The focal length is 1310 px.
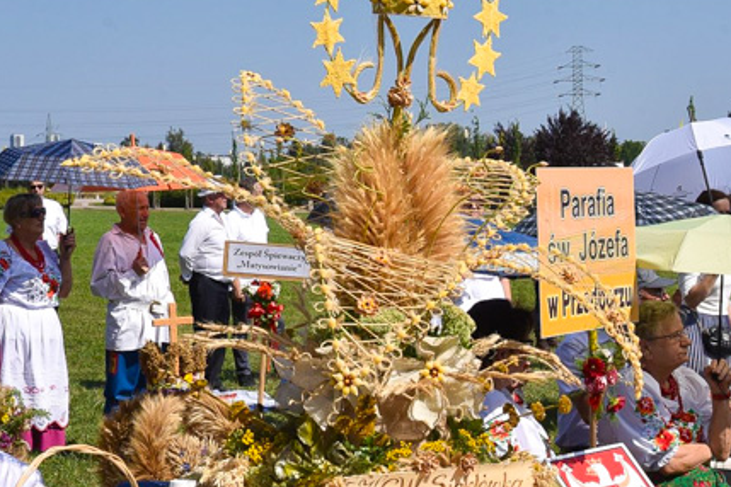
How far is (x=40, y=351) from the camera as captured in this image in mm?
7870

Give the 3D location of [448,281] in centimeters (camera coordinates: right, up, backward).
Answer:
(22, -10, -341)

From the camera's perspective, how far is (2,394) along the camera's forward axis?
293 inches

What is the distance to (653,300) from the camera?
19.0 feet

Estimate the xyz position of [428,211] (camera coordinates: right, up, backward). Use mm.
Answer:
(167, 83, -3454)

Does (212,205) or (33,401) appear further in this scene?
(212,205)

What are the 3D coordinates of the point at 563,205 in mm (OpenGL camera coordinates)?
(642, 125, -4231)

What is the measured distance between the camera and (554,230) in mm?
4202

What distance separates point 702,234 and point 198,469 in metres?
4.61

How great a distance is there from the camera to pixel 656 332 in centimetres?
556

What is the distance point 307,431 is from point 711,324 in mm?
6137

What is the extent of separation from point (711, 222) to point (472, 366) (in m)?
4.67

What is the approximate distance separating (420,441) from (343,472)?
24 centimetres

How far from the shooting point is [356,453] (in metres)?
3.35

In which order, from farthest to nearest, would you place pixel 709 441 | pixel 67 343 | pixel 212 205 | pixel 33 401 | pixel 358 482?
1. pixel 67 343
2. pixel 212 205
3. pixel 33 401
4. pixel 709 441
5. pixel 358 482

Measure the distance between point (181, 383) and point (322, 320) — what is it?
4.19 metres

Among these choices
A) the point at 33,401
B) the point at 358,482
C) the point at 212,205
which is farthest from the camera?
the point at 212,205

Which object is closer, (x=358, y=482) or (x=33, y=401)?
(x=358, y=482)

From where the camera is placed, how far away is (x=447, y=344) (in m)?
3.37

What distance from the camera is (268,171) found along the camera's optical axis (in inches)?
139

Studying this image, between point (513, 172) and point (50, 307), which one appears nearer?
point (513, 172)

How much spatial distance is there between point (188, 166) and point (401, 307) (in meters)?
0.65

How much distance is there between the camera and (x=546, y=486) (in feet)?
11.6
